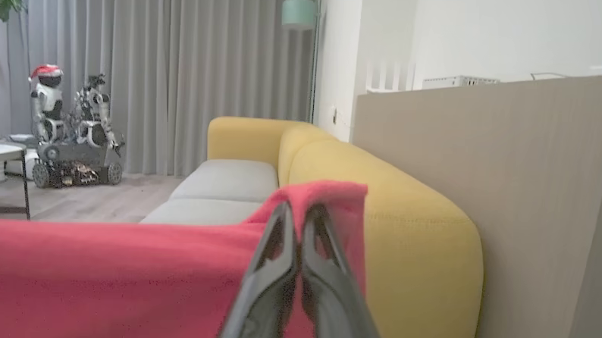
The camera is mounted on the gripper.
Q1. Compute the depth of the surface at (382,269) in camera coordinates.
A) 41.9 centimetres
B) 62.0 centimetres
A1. B

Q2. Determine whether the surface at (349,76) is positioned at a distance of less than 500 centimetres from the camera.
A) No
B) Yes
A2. B

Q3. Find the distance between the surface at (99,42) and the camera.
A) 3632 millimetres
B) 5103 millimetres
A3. A

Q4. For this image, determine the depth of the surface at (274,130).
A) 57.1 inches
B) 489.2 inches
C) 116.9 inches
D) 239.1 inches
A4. C

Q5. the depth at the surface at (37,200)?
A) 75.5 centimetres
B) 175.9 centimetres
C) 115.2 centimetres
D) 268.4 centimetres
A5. D

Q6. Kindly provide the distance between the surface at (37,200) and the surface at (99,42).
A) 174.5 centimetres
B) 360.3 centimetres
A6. A

